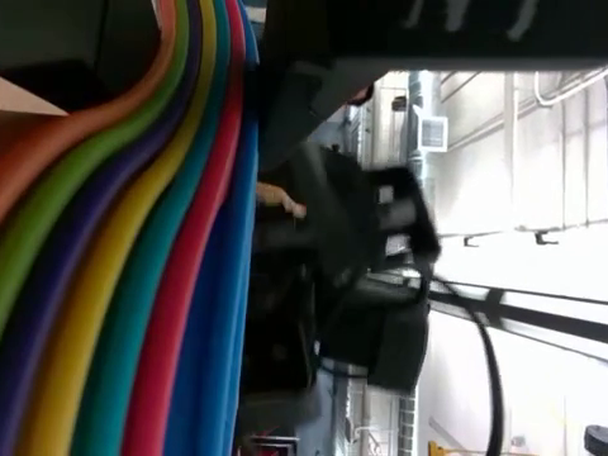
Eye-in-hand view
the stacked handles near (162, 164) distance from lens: 66 mm
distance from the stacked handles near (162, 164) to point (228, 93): 21 mm
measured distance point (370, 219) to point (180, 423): 152 mm
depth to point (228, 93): 77 mm
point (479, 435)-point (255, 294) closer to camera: Point (255, 294)
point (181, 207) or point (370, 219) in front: Point (181, 207)
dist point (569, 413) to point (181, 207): 3419 mm
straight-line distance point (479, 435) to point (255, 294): 4105 mm
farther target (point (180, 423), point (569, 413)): Point (569, 413)
